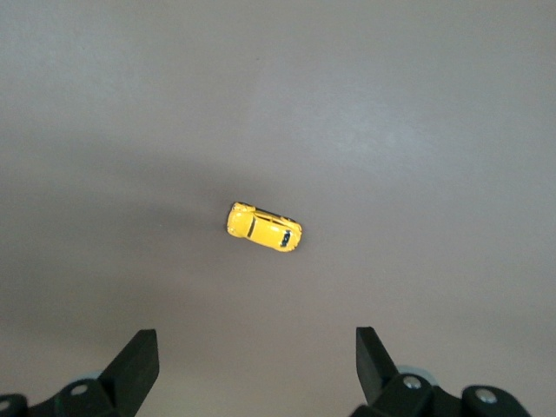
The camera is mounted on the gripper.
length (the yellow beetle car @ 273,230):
10 centimetres
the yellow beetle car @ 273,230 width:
4 centimetres
